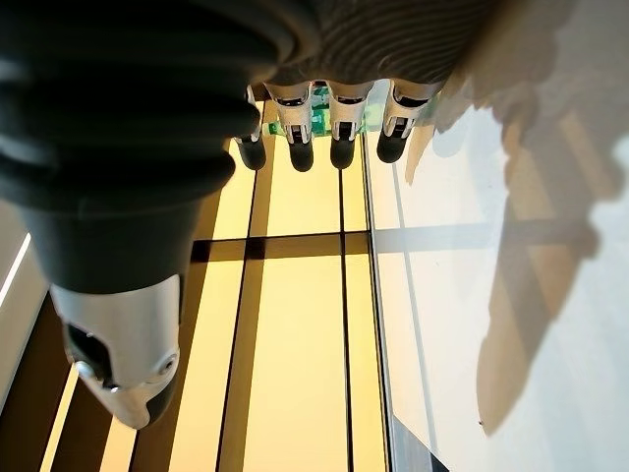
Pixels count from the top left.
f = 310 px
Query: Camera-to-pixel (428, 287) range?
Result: Approx. 158 millimetres
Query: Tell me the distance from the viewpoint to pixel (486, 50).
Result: Approx. 74 millimetres
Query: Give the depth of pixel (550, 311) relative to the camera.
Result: Approx. 65 millimetres
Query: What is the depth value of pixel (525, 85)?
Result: Approx. 63 millimetres
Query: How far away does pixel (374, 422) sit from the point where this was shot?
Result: Approx. 524 millimetres
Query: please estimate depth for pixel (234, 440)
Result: Approx. 559 millimetres
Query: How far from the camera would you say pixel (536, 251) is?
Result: Approx. 67 millimetres
